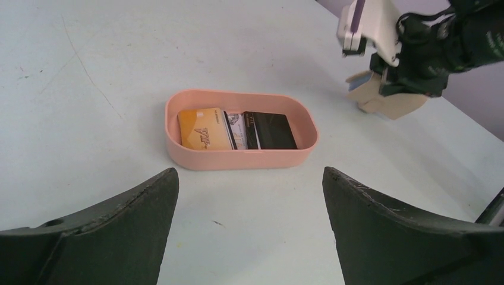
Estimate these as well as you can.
Prompt: distance from camera to the peach oval tray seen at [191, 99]? A rough figure will do.
Response: 0.33 m

Prompt: Which way is the peach oval tray from the fingertips, left or right, and how far? A rough figure will do.
Response: 0.08 m left

